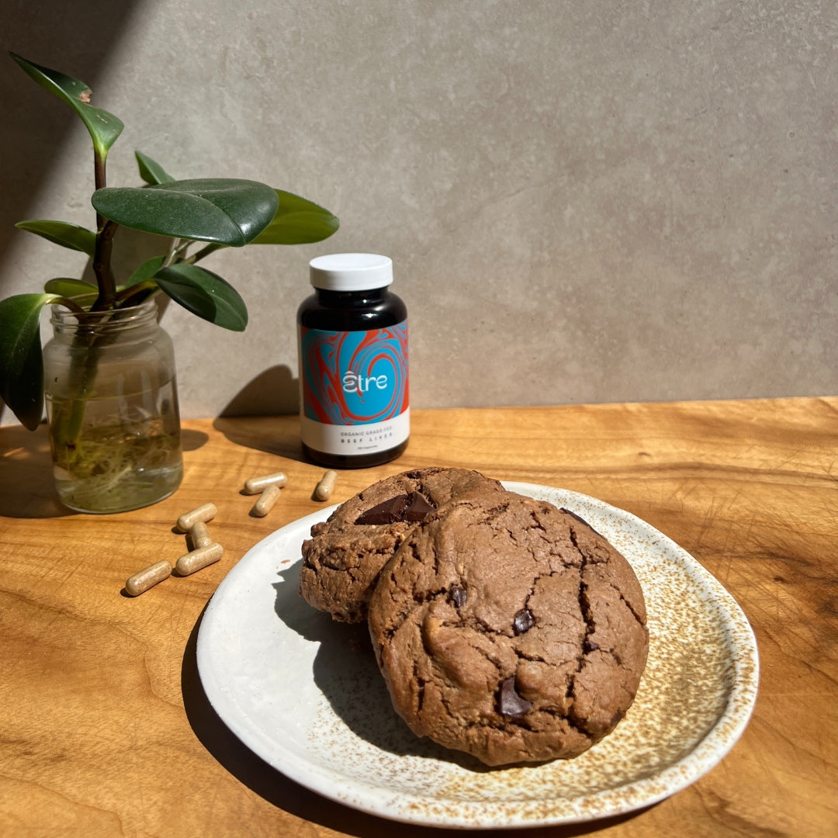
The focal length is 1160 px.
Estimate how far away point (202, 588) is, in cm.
53.4
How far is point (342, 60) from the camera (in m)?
0.645
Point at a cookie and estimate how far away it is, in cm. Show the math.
Pixel: (510, 631)
Edges: (384, 568), (635, 691)
Apparent span = sqrt((635 - 384)^2 + (691 - 568)^2) = 280 px
Physical span: about 10.5 cm
Depth = focal length * physical span / apparent span = 1160 * 10.5 / 280 = 43.5 cm
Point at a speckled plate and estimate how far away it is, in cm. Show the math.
Pixel: (432, 784)
Edges: (206, 692), (755, 697)
Apparent span = sqrt((755 - 206)^2 + (697 - 692)^2) = 549 px
Physical span: about 21.0 cm
Depth = focal length * physical span / apparent span = 1160 * 21.0 / 549 = 44.4 cm
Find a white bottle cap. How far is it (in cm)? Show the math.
Pixel: (351, 271)
Edges: (310, 272), (392, 271)
Apparent span = sqrt((392 - 310)^2 + (272 - 271)^2) = 82 px
Physical span: about 4.3 cm
Depth = focal length * physical span / apparent span = 1160 * 4.3 / 82 = 60.8 cm
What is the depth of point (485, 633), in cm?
43.3
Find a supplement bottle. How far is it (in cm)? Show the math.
Pixel: (352, 364)
Edges: (350, 253), (355, 468)
Apparent span = sqrt((355 - 350)^2 + (468 - 253)^2) = 215 px
Physical span: about 11.6 cm
Depth = focal length * physical span / apparent span = 1160 * 11.6 / 215 = 62.6 cm
